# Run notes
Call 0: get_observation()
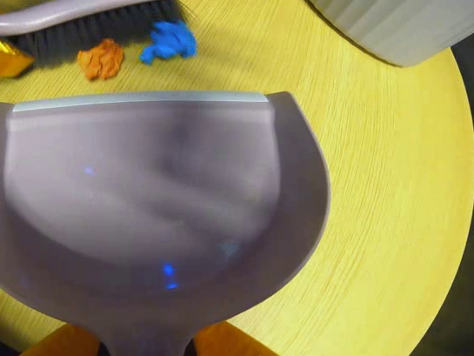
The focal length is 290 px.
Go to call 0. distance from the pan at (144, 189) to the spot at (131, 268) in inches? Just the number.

2

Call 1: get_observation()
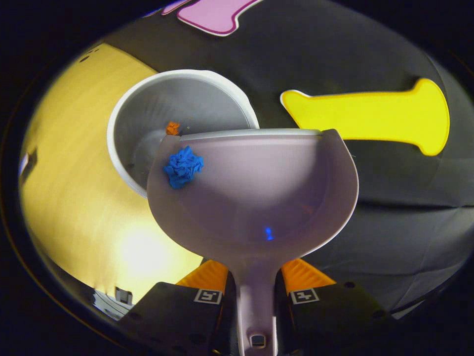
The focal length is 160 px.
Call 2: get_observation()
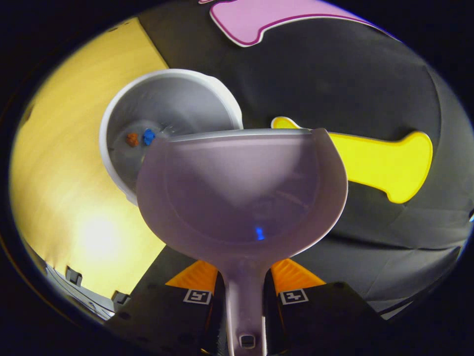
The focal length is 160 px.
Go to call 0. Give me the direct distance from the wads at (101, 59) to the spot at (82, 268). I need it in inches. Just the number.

7

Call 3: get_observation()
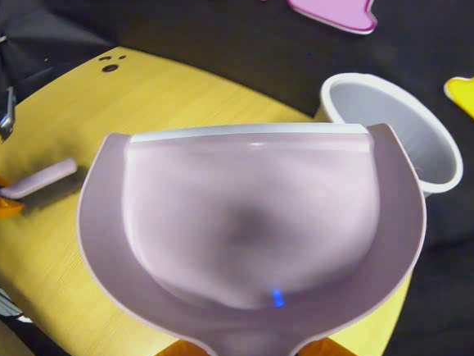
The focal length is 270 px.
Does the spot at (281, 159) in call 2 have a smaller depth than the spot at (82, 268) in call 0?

no

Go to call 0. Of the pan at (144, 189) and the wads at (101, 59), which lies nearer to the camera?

pan

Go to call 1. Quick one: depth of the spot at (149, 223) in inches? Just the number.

13

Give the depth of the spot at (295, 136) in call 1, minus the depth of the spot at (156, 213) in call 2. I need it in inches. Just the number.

1

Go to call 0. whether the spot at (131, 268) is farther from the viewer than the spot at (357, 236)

no

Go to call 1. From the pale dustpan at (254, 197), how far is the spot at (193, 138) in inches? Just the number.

4

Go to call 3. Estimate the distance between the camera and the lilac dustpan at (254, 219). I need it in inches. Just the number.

6

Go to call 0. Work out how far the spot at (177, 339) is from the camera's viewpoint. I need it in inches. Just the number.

4

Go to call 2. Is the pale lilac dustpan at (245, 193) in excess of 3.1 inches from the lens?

yes

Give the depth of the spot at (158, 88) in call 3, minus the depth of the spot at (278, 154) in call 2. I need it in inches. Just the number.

17

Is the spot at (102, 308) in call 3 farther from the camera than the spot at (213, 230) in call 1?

yes

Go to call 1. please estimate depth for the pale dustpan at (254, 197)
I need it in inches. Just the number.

7

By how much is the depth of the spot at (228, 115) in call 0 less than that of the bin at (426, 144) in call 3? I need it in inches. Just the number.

7

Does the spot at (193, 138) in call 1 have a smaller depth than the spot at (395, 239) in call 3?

no

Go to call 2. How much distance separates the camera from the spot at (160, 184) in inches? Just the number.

7

